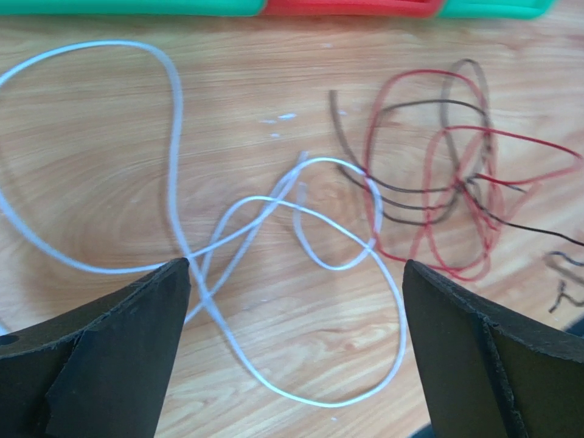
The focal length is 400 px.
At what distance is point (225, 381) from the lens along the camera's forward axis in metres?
0.195

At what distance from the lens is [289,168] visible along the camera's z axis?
218mm

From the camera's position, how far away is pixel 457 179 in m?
0.285

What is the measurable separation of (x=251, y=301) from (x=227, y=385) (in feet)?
0.141

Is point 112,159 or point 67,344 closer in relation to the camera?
point 67,344

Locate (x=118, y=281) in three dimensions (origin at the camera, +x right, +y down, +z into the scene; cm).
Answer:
(-7.6, 2.8, 17.4)

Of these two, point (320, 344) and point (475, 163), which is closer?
point (320, 344)

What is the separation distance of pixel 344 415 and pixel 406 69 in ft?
0.734

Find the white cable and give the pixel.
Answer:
(172, 137)

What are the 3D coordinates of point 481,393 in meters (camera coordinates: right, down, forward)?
(0.041, 0.038, 0.084)

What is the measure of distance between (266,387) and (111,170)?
132 mm

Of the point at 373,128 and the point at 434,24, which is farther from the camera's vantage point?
the point at 434,24

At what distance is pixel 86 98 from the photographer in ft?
0.563

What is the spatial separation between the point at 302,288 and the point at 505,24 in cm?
28.4

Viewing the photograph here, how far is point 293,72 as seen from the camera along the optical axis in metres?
0.223

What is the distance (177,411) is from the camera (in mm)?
183

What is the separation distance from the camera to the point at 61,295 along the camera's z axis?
0.163 meters

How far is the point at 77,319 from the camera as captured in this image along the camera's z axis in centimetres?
8.8
